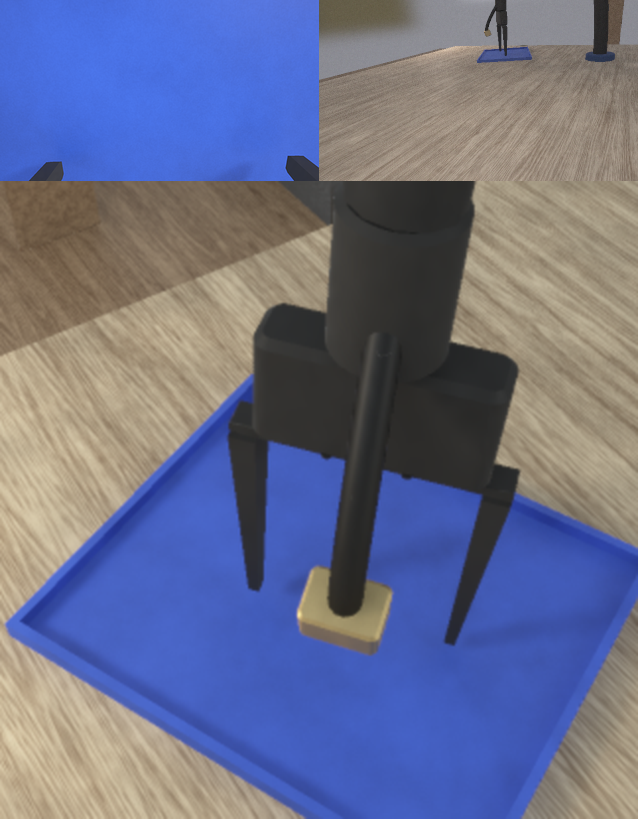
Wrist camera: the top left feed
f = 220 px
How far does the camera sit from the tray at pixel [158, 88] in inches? 3.7
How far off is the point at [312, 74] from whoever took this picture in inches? 3.8
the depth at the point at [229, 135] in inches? 4.0
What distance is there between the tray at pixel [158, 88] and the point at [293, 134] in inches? 2.6
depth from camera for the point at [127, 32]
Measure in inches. 3.4
